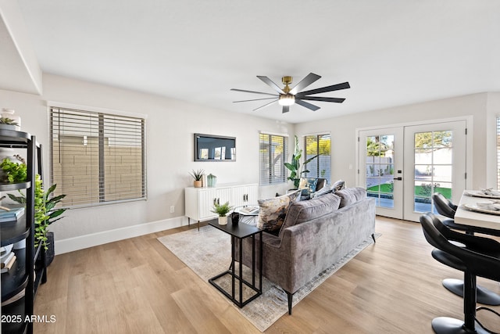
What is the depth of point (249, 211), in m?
3.229
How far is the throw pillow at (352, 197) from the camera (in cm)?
272.9
